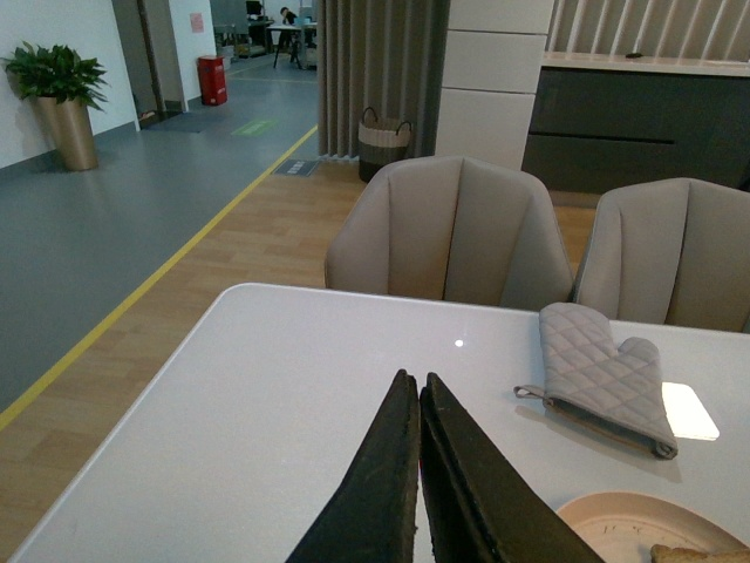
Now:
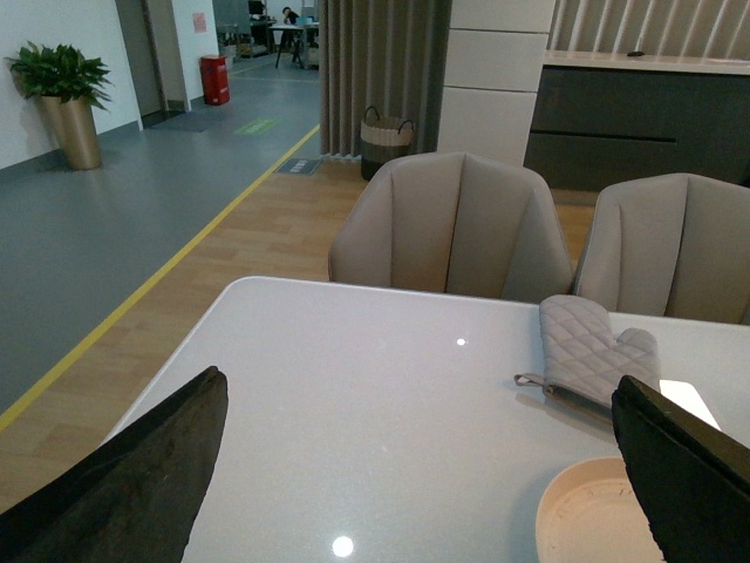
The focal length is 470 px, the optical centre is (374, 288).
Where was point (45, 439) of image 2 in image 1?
[38, 445]
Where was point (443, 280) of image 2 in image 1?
[441, 287]
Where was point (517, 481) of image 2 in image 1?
hidden
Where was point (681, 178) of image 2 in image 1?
[682, 183]
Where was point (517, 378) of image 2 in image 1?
[517, 390]
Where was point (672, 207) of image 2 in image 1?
[673, 212]
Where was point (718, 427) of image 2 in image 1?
[722, 437]
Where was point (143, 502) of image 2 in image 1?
on the gripper
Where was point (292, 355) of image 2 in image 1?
[287, 366]
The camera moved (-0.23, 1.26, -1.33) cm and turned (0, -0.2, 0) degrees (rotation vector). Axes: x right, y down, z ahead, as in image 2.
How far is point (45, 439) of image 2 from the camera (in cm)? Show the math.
In image 1: (38, 445)
Lens distortion: small
Corrected for the turn = (38, 445) rotated by (0, 0.2, 0) degrees = (40, 445)
Disparity in y = 445 - 439 = 6 px, too small to triangulate
Depth ≈ 136.8 cm
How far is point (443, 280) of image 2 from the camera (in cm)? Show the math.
In image 1: (441, 287)
Lens distortion: small
Corrected for the turn = (441, 287) rotated by (0, 0.2, 0) degrees = (443, 287)
Disparity in y = 287 - 280 = 7 px, too small to triangulate
Depth ≈ 95.8 cm
